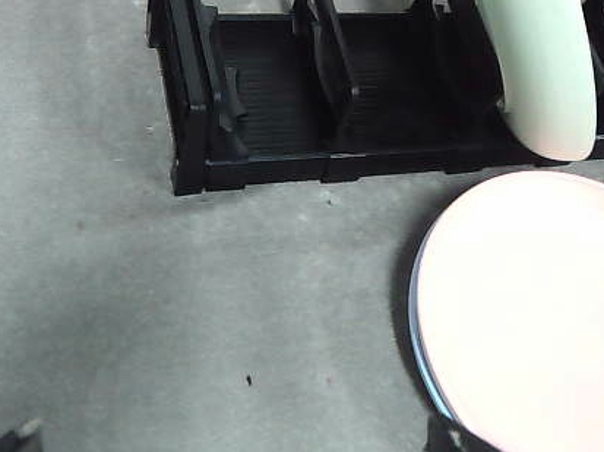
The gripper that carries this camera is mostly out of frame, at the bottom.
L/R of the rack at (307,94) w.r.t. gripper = right
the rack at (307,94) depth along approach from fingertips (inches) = 12.8
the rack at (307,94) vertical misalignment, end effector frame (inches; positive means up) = 1.3
